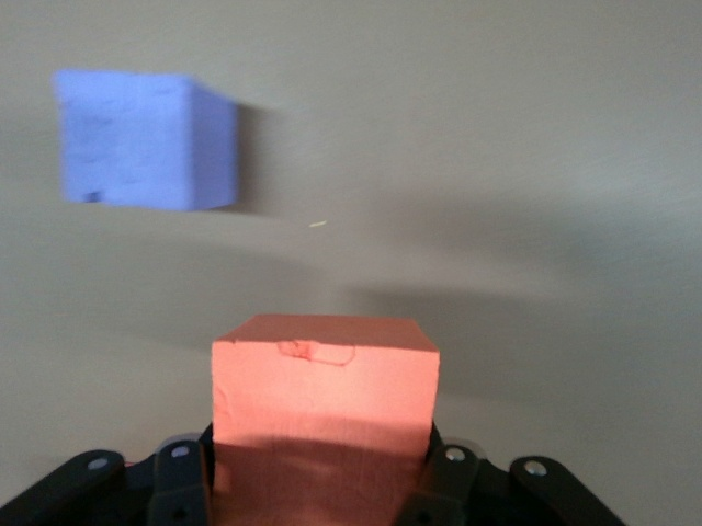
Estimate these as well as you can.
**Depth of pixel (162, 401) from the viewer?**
It's 11.2 inches away.

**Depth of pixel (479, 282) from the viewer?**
It's 9.9 inches away.

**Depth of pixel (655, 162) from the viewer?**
It's 9.0 inches away.

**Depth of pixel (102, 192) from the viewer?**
It's 7.7 inches away.

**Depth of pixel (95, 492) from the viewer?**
It's 3.8 inches away.

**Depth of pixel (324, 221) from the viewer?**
It's 9.8 inches away.

